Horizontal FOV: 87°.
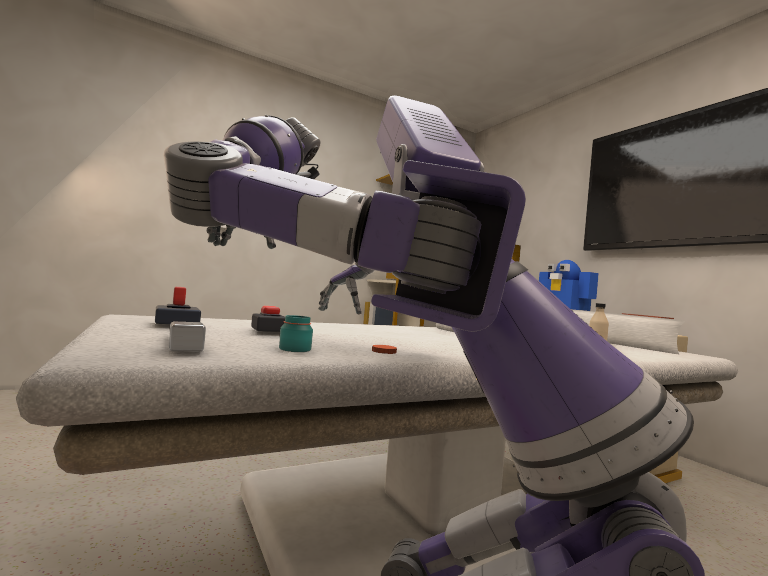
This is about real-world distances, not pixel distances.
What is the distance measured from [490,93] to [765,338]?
9.828ft

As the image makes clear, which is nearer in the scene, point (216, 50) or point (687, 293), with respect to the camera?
point (687, 293)

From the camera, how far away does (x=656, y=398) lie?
51.6 centimetres

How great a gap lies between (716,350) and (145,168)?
4457 millimetres

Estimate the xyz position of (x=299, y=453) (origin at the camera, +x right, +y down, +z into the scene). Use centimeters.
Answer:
(-48.4, 94.8, 233.5)

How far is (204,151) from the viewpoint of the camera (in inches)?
20.13

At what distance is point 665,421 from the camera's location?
1.628ft

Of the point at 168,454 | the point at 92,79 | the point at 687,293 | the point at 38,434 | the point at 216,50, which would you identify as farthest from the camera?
the point at 216,50

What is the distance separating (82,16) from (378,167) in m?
2.699

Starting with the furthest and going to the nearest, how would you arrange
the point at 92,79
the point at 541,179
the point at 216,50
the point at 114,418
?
the point at 541,179 > the point at 216,50 > the point at 92,79 > the point at 114,418

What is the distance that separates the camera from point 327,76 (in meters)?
3.981

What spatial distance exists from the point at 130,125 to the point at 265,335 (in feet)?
9.794

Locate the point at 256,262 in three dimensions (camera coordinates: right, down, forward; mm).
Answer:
(-1194, -239, 3818)

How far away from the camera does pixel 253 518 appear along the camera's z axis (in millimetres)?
1544

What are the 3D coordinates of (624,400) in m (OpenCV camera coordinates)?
(0.297, 0.139, 0.503)

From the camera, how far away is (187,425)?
0.790 meters

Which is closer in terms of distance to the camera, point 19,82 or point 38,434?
point 38,434

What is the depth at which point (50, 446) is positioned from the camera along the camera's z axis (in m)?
2.146

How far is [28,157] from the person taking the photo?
9.831 feet

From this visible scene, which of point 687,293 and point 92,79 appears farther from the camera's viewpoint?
point 92,79

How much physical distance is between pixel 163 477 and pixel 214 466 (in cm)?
23.6

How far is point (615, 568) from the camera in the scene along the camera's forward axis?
486mm

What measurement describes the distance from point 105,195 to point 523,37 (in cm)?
348.9
